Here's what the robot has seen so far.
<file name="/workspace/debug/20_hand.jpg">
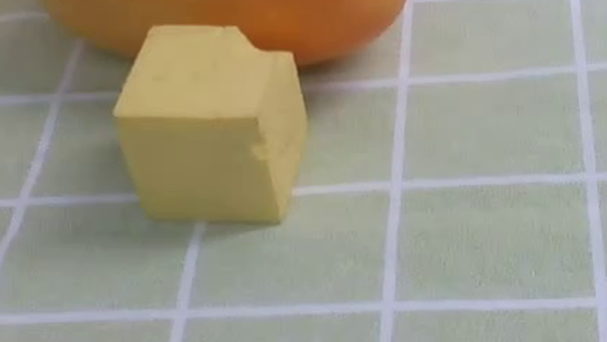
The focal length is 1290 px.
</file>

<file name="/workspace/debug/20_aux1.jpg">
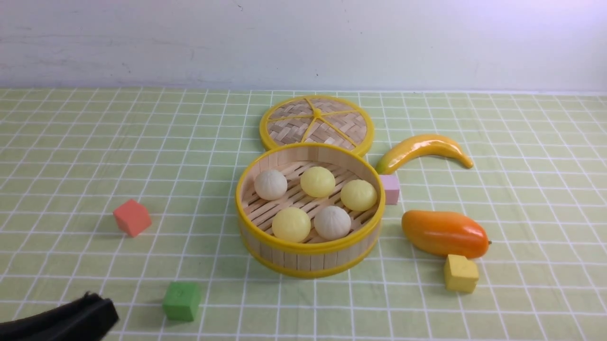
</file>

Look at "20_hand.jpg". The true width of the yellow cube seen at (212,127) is 49 mm.
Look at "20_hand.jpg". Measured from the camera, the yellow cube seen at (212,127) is 296 mm away.
